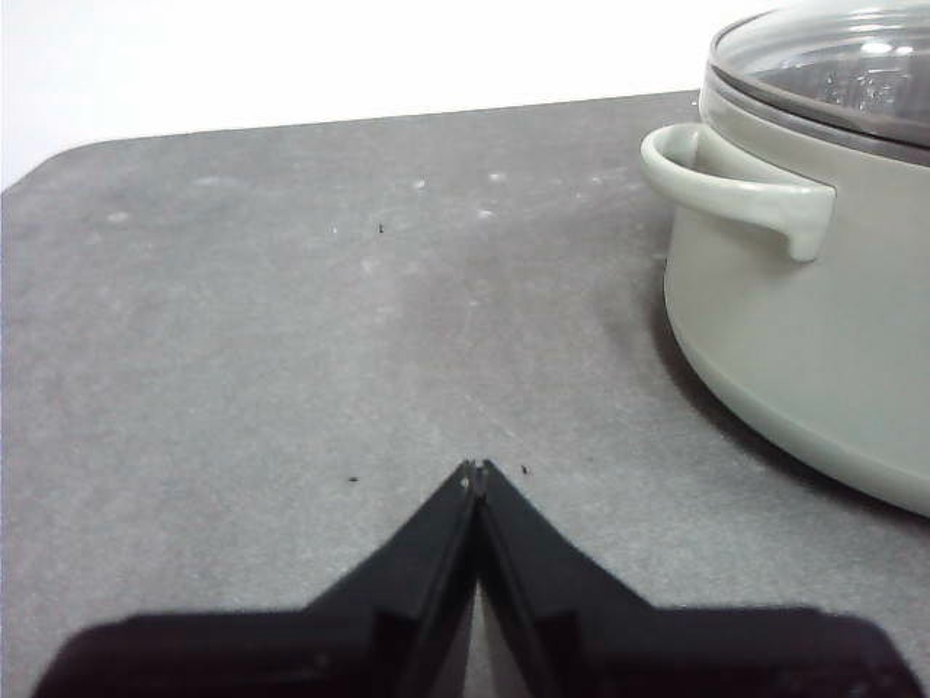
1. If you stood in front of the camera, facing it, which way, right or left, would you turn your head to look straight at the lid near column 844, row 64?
left
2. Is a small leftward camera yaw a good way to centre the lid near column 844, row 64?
no
